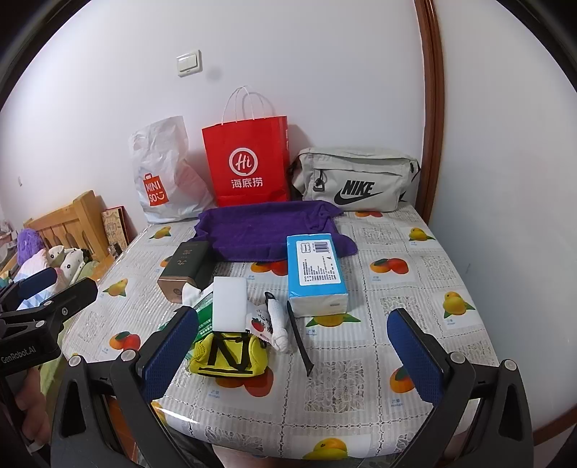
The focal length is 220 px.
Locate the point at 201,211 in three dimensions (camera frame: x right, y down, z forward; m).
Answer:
(-0.288, -0.104, 0.651)

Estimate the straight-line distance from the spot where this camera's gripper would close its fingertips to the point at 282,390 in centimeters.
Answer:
20.1

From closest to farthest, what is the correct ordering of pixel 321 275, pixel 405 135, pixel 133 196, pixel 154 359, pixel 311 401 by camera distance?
pixel 154 359
pixel 311 401
pixel 321 275
pixel 405 135
pixel 133 196

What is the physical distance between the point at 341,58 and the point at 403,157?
1.230 ft

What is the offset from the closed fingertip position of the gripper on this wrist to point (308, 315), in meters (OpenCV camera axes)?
(0.023, 0.080, 0.222)

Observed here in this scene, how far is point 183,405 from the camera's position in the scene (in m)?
0.222

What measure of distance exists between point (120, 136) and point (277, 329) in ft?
3.112

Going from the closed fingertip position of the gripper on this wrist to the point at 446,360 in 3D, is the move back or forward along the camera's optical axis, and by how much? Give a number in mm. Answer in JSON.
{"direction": "back", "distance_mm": 69}

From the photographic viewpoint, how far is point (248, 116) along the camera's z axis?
624 millimetres

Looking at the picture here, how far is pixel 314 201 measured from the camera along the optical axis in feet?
2.035

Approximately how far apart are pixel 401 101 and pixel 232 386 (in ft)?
2.836

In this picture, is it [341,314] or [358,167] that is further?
[358,167]

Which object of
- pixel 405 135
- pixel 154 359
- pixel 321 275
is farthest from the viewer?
pixel 405 135

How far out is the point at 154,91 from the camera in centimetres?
54.2

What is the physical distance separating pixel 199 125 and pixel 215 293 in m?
0.616

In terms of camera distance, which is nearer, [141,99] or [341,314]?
[341,314]

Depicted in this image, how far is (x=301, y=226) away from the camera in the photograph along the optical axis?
1.886 feet

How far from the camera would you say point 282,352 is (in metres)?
0.302

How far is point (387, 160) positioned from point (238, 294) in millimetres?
546

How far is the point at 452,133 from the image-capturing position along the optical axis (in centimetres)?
50.5

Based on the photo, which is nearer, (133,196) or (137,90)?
(137,90)

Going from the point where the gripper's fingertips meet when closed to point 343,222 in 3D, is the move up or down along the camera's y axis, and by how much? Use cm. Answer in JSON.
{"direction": "up", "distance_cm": 9.8}

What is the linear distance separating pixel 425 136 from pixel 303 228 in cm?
55.8

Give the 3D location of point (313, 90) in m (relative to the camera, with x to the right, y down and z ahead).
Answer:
(0.063, -0.484, 0.571)

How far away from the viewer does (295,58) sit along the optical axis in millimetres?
509

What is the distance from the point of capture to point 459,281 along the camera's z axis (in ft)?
1.246

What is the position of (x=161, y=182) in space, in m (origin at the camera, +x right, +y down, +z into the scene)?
(-0.383, -0.180, 0.543)
